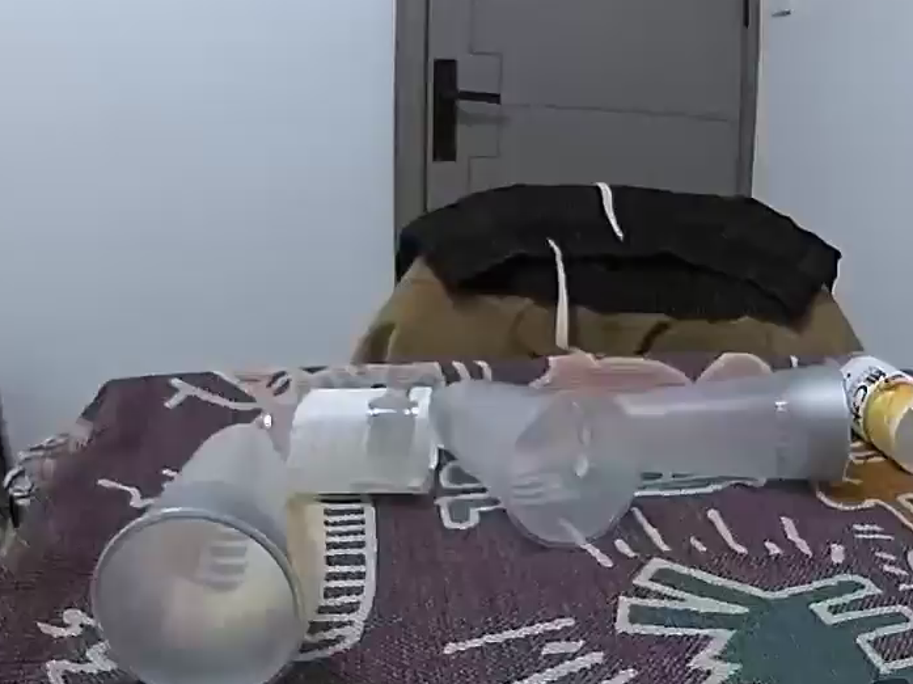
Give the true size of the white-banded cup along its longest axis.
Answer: Looks like 9.2 centimeters.
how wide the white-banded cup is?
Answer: I'd say 6.3 centimeters.
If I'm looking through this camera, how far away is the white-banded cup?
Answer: Around 46.7 centimeters.
